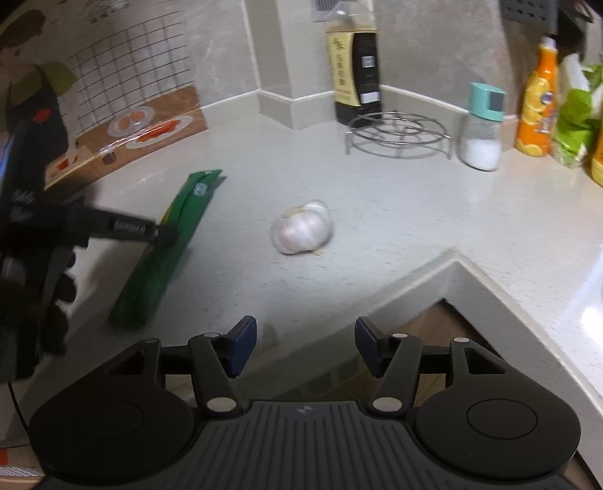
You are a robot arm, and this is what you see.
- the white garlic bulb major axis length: 5.7 cm.
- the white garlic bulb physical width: 3.9 cm.
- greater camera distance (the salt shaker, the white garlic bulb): The salt shaker.
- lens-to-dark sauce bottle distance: 39.3 cm.
